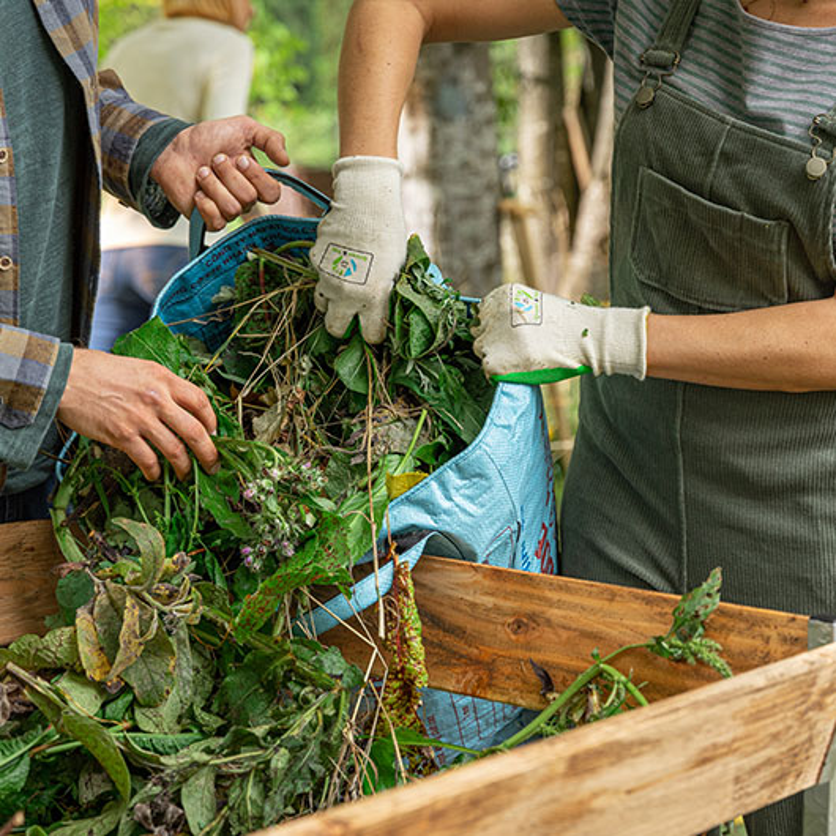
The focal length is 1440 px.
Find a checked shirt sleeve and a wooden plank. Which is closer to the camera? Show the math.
Checked shirt sleeve: at (134, 149), depth: about 152.6 cm
Wooden plank: at (563, 633), depth: about 124.8 cm
Depths: 124.8 < 152.6
Closer: wooden plank
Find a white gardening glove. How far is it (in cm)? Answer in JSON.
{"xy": [360, 245], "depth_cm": 141.0}
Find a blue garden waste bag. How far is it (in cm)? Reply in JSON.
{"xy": [442, 503], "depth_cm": 129.6}
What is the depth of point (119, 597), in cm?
120.6
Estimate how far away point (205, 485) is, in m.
1.298
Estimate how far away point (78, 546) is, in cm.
132.1
